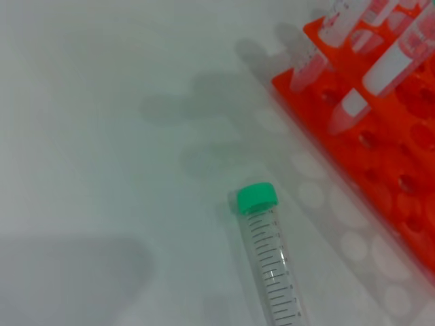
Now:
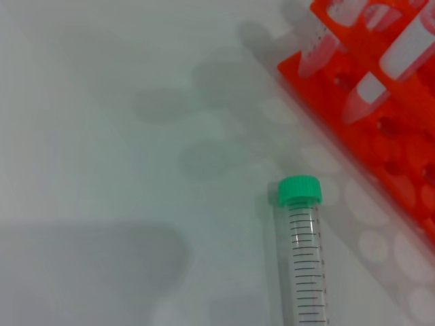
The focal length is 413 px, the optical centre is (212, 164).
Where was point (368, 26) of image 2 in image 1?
[354, 48]
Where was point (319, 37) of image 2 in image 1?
[310, 56]
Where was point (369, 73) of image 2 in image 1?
[353, 89]
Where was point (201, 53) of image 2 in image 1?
[202, 66]
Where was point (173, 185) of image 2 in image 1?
[174, 183]
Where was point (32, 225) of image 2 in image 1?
[46, 213]
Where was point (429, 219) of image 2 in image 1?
[403, 223]
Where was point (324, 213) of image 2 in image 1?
[310, 215]
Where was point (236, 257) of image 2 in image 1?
[230, 250]
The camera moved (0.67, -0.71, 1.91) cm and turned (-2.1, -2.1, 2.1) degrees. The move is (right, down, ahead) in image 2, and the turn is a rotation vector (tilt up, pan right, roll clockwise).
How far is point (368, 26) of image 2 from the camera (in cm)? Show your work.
Match in image 1: (354, 48)
Lens distortion: small
Without the rotation = (354, 48) rotated by (2.1, 2.1, -2.1) degrees = (368, 24)
Disparity in y = 24 - 26 = -2 px, too small to triangulate
Estimated depth ≈ 19.8 cm
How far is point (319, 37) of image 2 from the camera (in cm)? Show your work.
Match in image 1: (310, 56)
Lens distortion: small
Without the rotation = (310, 56) rotated by (2.1, 2.1, -2.1) degrees = (323, 35)
Disparity in x = 323 - 319 = 4 px, too small to triangulate
Estimated depth ≈ 20.5 cm
